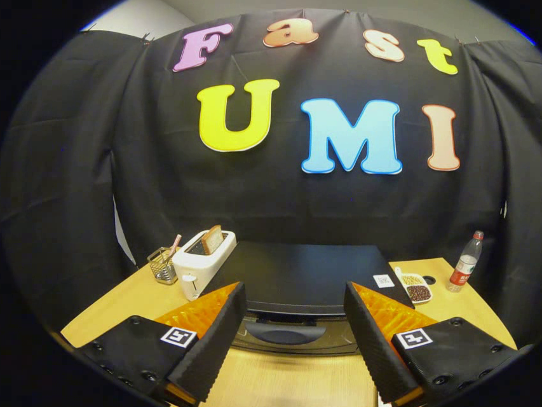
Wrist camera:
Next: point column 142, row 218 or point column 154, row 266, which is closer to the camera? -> Weighing point column 142, row 218 against point column 154, row 266 for camera distance, the nearer is point column 154, row 266.
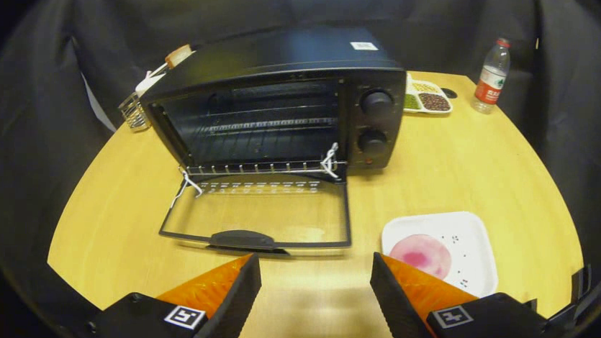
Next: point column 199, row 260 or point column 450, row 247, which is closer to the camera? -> Weighing point column 199, row 260 against point column 450, row 247 for camera distance, the nearer is point column 450, row 247.
